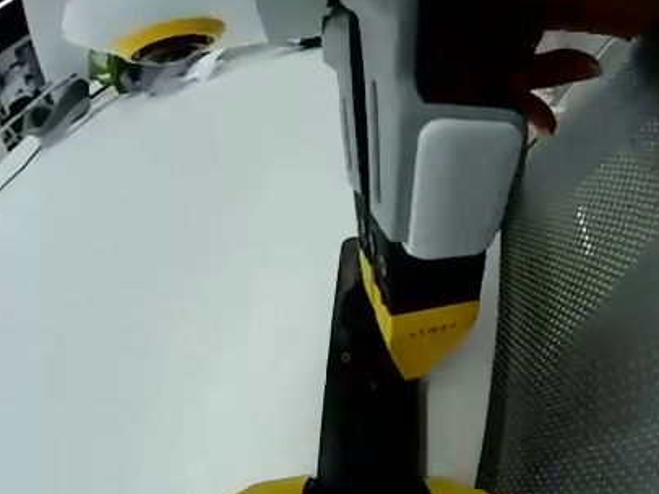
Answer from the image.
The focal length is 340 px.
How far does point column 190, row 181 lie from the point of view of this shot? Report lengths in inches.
10.2 in.
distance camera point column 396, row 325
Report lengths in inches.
3.5 in.
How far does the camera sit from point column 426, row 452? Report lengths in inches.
4.4 in.
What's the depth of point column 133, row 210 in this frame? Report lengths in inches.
9.7 in.
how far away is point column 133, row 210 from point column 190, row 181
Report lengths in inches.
2.1 in.
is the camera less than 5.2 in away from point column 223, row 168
No.
